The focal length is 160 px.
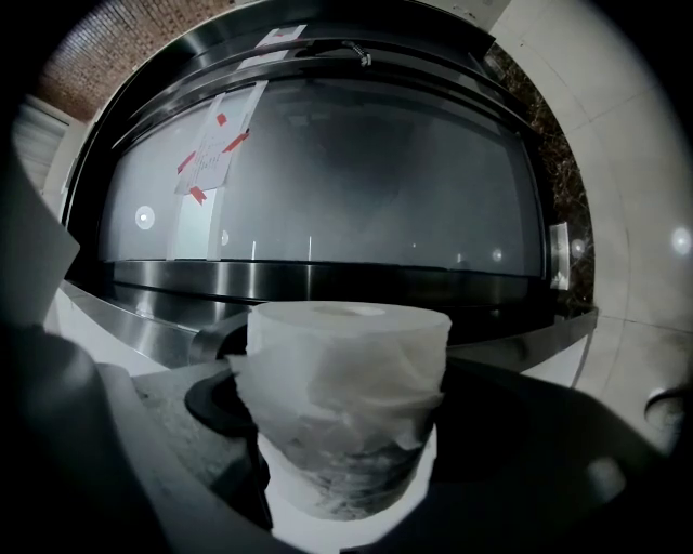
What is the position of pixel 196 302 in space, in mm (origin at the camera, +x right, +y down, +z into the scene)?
(-422, 74, 359)

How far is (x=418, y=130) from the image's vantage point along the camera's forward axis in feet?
1.304

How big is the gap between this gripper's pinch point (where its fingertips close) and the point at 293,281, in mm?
295

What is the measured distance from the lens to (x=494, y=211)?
0.409m

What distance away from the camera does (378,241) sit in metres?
0.394

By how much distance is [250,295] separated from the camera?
1.210ft

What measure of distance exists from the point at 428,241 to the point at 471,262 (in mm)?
154

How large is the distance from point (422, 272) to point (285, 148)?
51.1 centimetres

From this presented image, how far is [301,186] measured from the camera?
387 millimetres

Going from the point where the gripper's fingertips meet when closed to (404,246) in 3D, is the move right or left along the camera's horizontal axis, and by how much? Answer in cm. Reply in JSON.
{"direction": "right", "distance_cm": 15.1}

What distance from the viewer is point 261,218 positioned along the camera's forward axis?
0.385 m

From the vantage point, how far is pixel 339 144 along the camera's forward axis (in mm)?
389

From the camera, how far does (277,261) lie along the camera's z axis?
0.386 m

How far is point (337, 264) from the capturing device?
1.259 ft

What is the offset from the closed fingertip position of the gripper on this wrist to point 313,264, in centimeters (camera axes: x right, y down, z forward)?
(-7.4, -8.0, 27.7)

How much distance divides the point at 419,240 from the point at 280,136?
50.6cm

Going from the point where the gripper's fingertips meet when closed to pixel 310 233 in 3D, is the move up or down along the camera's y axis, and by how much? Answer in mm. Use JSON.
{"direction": "up", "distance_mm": 159}

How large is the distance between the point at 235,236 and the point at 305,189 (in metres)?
0.225

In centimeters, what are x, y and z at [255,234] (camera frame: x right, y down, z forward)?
(-24.0, -10.9, 38.5)

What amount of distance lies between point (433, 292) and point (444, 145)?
0.477m

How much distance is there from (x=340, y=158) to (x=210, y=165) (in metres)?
0.428

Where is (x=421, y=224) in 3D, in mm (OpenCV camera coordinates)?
(195, -136, 398)
